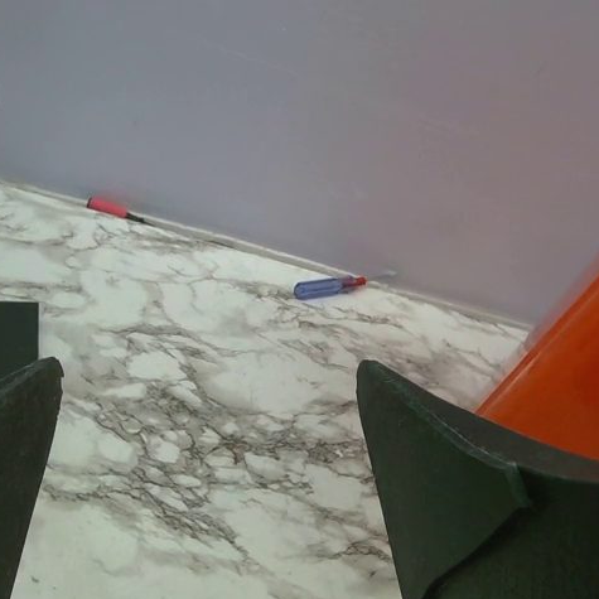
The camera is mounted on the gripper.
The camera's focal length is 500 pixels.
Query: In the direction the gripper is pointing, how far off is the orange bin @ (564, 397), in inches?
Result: 3.9 inches
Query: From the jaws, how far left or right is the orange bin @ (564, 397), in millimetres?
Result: 253 millimetres to the right
